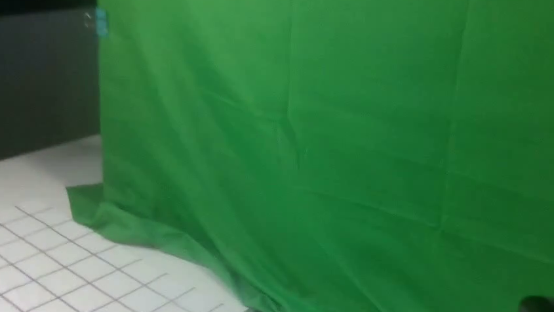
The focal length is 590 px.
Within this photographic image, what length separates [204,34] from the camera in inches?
27.25

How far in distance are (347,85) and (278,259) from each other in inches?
8.84

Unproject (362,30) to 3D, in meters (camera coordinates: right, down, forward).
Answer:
(0.081, -0.118, 0.564)

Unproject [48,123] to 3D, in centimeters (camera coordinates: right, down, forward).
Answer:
(-63.3, -8.9, 175.7)

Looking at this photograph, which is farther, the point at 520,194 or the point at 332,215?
the point at 332,215

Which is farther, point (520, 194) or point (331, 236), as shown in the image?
point (331, 236)

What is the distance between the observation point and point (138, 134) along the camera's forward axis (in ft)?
2.61

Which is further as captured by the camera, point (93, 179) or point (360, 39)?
point (93, 179)

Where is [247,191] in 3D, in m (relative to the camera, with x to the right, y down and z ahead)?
(-0.034, 0.041, 0.700)

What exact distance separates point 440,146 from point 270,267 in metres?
0.26

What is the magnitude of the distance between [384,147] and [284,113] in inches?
4.94

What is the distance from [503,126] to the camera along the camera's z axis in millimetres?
496

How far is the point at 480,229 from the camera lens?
20.80 inches

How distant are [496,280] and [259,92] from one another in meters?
0.32

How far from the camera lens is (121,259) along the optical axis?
761mm

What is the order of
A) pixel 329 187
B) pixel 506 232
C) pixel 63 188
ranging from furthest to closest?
pixel 63 188 > pixel 329 187 > pixel 506 232

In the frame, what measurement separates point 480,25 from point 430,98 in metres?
0.08

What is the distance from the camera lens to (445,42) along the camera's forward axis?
51.4 cm

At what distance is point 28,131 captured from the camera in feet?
5.74

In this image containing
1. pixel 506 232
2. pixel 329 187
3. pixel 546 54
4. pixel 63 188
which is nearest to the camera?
pixel 546 54

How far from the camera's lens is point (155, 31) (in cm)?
73.9

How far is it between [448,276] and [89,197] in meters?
0.55

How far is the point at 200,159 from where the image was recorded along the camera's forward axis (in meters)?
0.73
